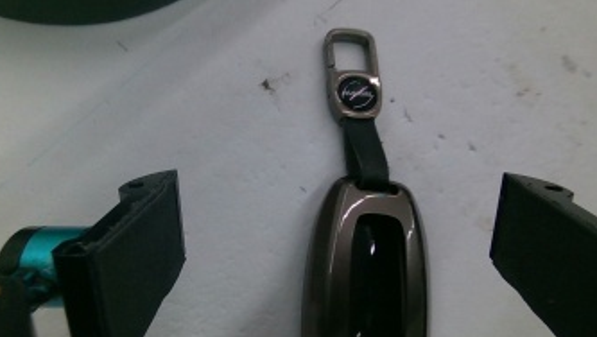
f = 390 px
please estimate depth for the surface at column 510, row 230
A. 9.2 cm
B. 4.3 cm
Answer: A
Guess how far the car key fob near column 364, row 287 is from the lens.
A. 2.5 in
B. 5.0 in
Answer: B
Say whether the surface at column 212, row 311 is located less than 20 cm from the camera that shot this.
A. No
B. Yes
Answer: B
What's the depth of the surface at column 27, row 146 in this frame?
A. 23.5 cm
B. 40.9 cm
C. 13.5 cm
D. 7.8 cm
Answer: C
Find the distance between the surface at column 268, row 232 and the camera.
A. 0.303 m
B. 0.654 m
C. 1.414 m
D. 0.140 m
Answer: D
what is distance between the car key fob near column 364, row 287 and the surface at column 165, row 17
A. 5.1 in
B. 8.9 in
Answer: A
